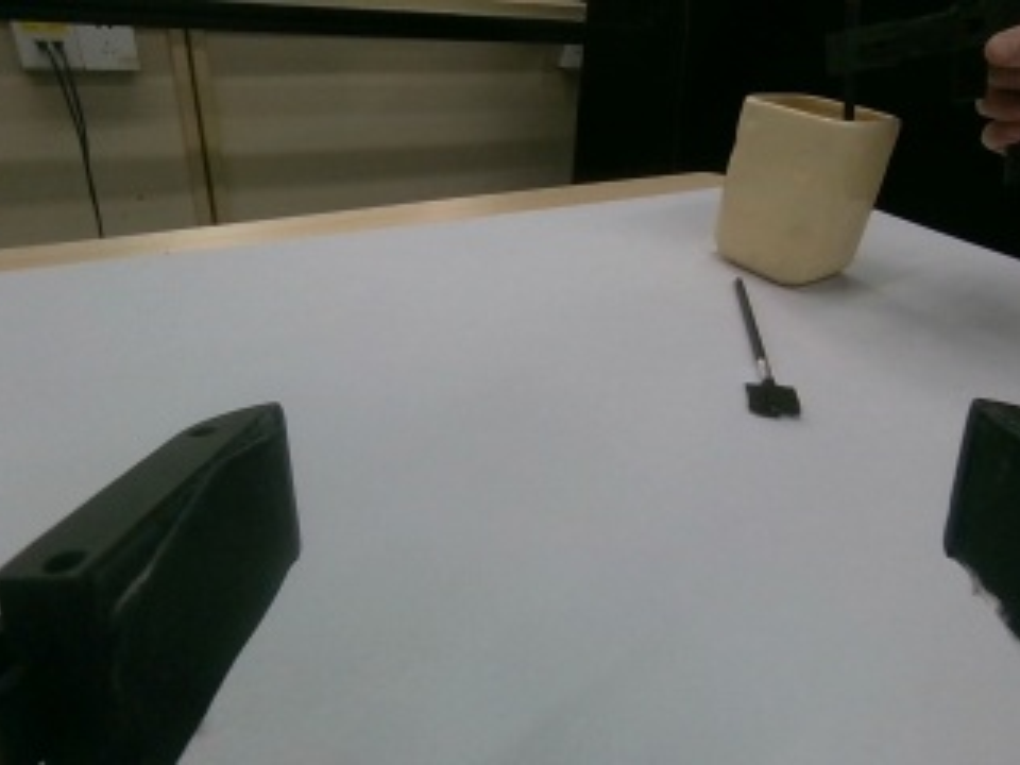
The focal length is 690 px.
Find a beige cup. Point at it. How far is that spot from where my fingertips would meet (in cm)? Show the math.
Where the fingertips would meet: pixel (611, 429), depth ≈ 11.4 cm
Beige cup: pixel (811, 154), depth ≈ 42.3 cm
Ahead = object depth − fingertip depth = 42.3 − 11.4 = 30.9 cm
Right of the fingertips ≈ 14.9 cm
Down from the fingertips ≈ -14.8 cm
Straight-line distance = √(ahead² + right² + down²) = √(30.9² + 14.9² + (-14.8)²) = 37.4 cm
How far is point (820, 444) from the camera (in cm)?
31.6
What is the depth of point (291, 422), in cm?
28.6
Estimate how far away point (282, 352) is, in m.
0.330
